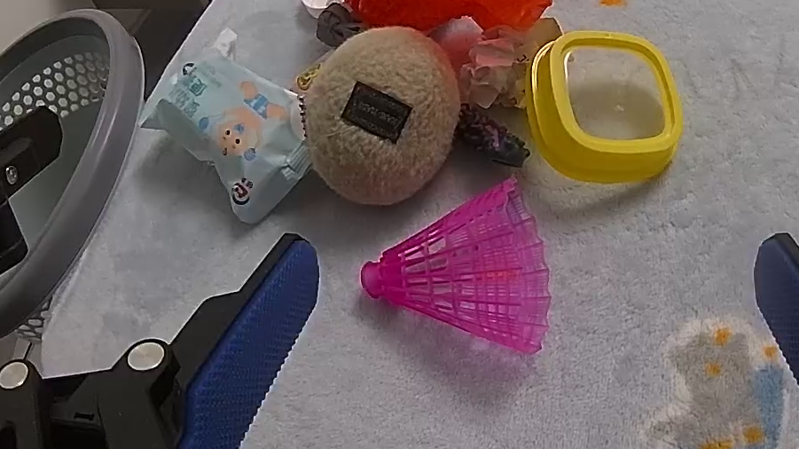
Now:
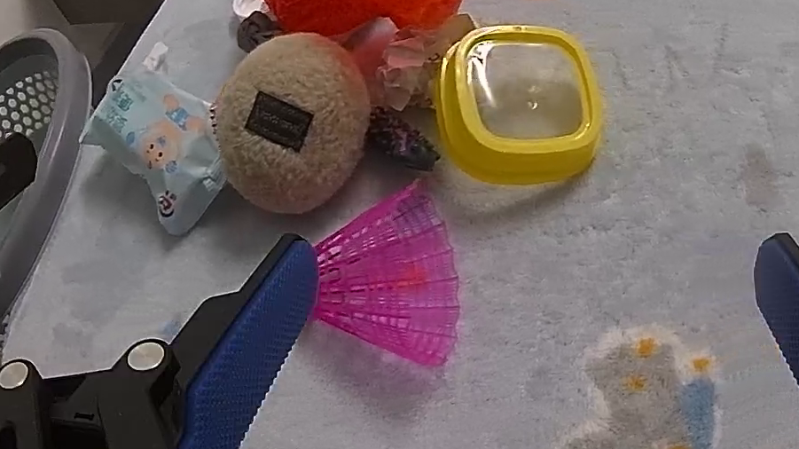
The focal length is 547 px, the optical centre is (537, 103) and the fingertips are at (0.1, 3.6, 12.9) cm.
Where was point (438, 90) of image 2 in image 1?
[529, 89]
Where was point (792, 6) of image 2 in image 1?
out of view
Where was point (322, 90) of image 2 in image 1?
[421, 85]
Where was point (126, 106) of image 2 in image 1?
[198, 90]
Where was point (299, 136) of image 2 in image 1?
[396, 128]
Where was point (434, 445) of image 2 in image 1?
[524, 431]
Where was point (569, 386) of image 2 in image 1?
[653, 372]
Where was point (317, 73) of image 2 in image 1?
[416, 67]
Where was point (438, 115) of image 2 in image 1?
[529, 114]
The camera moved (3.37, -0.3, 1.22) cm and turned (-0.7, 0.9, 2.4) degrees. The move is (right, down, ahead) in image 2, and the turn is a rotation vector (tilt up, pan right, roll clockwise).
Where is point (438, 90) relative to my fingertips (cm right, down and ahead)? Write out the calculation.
Match in image 1: (529, 89)
Lens distortion: small
Without the rotation = (529, 89) rotated by (0.7, -0.9, -2.4) degrees = (520, 83)
Shift in x = 520 − 438 = 82 px
Pixels from centre = 520 − 537 = -17 px
Depth = (focal length × move right − pixels from centre × move ahead) / shift = (547 × 3.37 − (-17) × 1.22) / 82 = (1843.39 − (-20.74)) / 82 = 1864.13 / 82 = 22.7 cm
Right of the camera = (x − centre x) × depth / focal length = (438 − 537) × 22.7 / 547 = -4.1 cm
Down from the camera = (y − centre y) × depth / focal length = (90 − 103) × 22.7 / 547 = -0.5 cm
From the fingertips = (right, down, depth) − fingertips = (-4.1, -0.5, 22.7) − (0.1, 3.6, 12.9) = (-4.2, -4.1, 9.8) cm
Between the fingers? no
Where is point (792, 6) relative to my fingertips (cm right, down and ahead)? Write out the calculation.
Match in image 1: out of view, so can't triangulate
Estimated depth ≈ 28.8 cm
Right of the camera ≈ 14.7 cm
Down from the camera ≈ -5.6 cm
From the fingertips = (right, down, depth) − fingertips = (14.7, -5.6, 28.8) − (0.1, 3.6, 12.9) = (14.6, -9.2, 15.9) cm
Between the fingers? no
